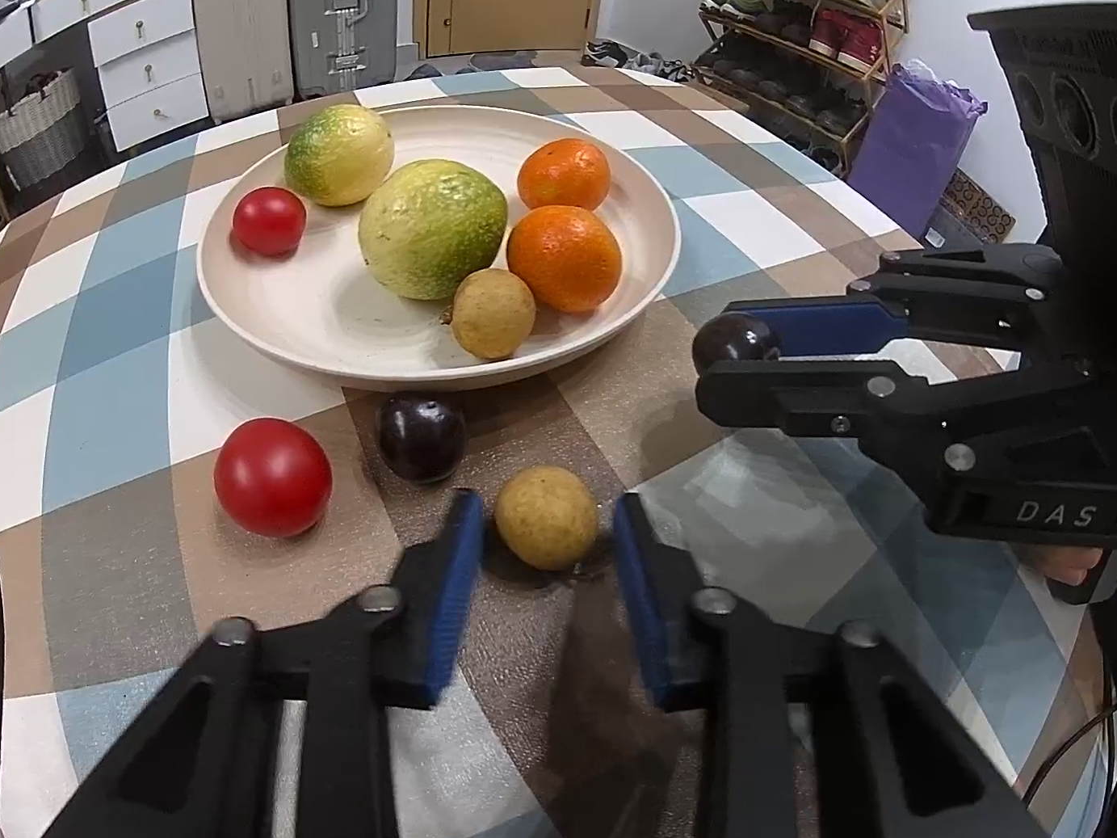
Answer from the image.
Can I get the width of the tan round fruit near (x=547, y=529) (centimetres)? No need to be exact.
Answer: 3 centimetres
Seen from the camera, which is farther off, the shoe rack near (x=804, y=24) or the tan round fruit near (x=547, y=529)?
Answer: the shoe rack
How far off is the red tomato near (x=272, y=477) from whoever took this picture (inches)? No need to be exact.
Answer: 4 inches
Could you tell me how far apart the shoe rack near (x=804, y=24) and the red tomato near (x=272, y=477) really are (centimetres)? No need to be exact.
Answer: 169 centimetres
